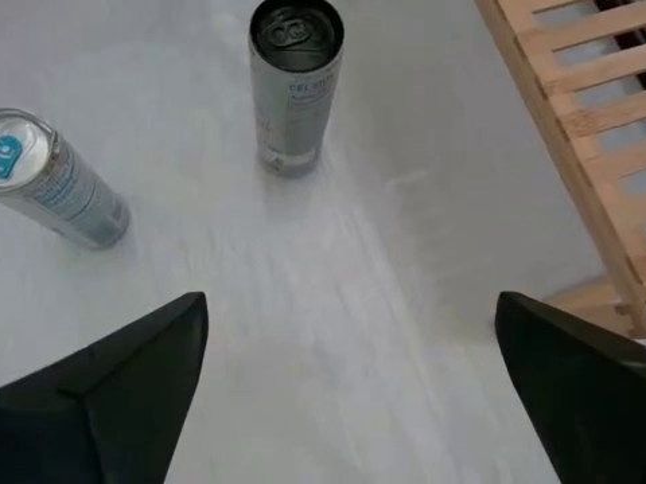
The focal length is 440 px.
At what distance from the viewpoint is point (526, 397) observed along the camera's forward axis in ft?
0.314

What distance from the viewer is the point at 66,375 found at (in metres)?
0.063

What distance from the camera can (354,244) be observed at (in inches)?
15.24

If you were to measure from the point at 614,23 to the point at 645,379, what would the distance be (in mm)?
274

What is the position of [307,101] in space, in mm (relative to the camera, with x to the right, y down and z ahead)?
(-10, -90, 278)

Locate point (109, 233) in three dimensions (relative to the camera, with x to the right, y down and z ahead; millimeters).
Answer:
(-172, -7, 346)

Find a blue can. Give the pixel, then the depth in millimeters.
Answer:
(42,176), 243 millimeters

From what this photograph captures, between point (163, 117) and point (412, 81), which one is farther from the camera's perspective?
point (412, 81)

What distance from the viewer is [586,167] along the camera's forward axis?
23.6cm

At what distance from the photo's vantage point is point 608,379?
73 mm

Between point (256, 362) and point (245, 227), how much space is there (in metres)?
0.114

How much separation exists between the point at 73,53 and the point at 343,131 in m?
0.265

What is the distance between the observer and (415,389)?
363 mm

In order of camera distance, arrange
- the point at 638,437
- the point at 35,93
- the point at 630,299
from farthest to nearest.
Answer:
the point at 35,93 > the point at 630,299 > the point at 638,437

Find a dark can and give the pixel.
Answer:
[292,84]

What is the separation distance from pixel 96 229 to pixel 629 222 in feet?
1.137

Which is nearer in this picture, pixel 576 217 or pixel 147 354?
pixel 147 354

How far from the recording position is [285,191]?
0.392 metres

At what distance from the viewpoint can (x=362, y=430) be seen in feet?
1.152
